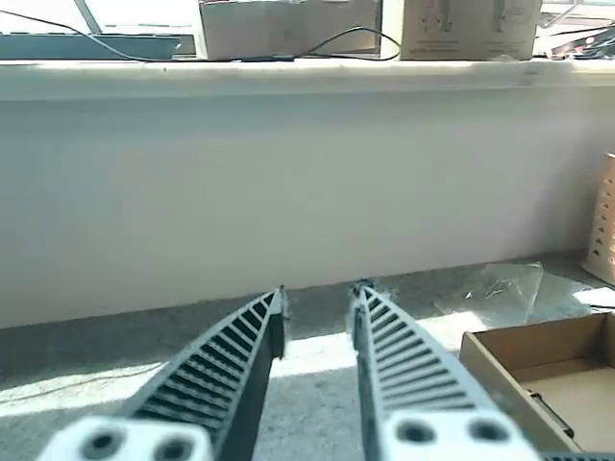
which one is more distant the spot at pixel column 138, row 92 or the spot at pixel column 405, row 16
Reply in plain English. That would be the spot at pixel column 405, row 16.
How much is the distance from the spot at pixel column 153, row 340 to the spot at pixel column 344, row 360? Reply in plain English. The distance is about 19.7 cm.
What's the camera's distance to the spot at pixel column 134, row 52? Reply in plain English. Somewhere near 42.4 cm.
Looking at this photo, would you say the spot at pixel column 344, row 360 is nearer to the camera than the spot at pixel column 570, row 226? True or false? true
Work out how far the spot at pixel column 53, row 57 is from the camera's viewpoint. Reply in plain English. It's roughly 40.5 cm from the lens.
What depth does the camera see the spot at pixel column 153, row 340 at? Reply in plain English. The depth is 44.7 cm.
